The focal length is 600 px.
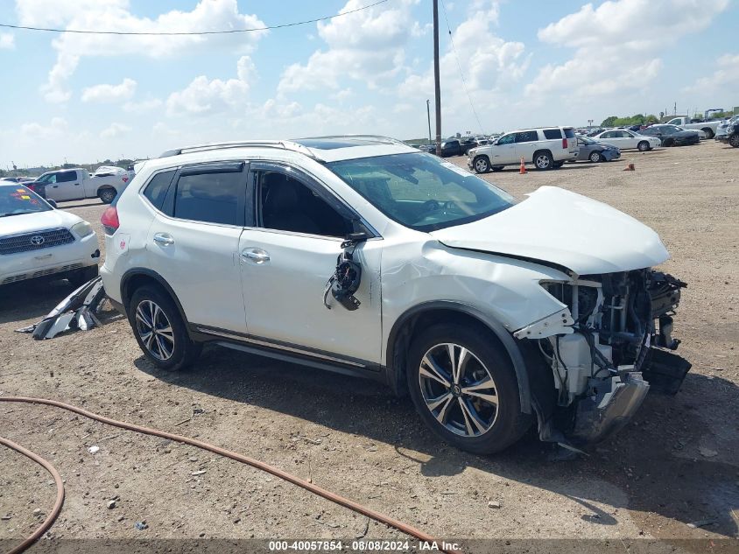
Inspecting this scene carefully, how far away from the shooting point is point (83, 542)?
3.26m

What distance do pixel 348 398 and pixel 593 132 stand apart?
50.3m

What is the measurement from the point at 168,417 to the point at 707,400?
13.0ft

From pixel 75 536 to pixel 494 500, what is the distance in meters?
2.31

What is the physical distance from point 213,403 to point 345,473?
1634mm

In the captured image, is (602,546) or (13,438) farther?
(13,438)

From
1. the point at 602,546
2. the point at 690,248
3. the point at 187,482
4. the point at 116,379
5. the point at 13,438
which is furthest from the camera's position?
the point at 690,248

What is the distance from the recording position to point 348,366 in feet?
13.7

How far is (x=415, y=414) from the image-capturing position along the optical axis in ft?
14.3

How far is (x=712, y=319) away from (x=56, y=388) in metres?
6.09

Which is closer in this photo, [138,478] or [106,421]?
[138,478]

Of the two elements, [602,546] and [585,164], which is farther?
[585,164]

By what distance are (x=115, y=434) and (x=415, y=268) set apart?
261cm

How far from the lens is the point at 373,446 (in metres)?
3.99

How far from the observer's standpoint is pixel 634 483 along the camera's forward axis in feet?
11.0

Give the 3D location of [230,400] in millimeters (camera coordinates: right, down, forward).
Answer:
(-1131, 1005, 4921)

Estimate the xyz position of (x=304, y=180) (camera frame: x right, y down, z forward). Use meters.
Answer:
(-0.47, -0.69, 4.34)

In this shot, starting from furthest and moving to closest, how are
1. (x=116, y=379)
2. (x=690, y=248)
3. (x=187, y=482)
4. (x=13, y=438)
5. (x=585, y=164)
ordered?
(x=585, y=164), (x=690, y=248), (x=116, y=379), (x=13, y=438), (x=187, y=482)

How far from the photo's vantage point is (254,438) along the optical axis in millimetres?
4222

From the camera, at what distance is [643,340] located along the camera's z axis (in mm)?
3624

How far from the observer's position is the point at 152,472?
3.91 m

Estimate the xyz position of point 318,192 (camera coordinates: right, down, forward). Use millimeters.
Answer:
(-360, -591, 4250)

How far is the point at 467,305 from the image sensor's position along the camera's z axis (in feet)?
11.4
